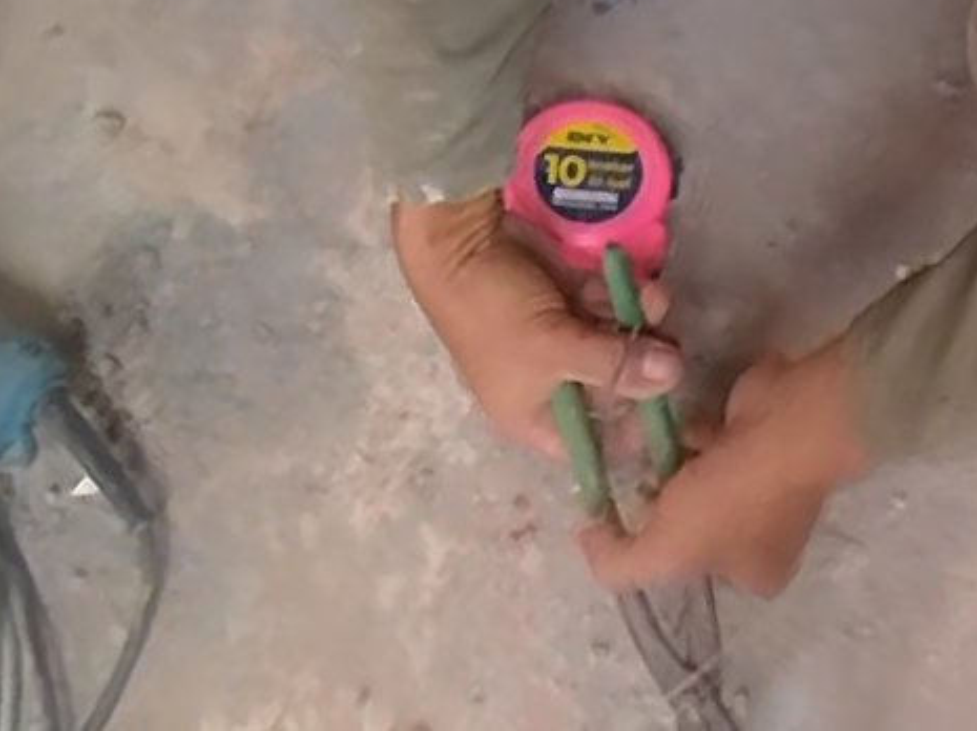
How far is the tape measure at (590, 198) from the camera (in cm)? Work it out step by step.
Edges: (586, 96), (586, 271)
Physical span ~ 9.1 cm
Apparent span = 271 - 96 = 175 px
Focal length ~ 1210 px
Depth = focal length * physical span / apparent span = 1210 * 9.1 / 175 = 62.9 cm
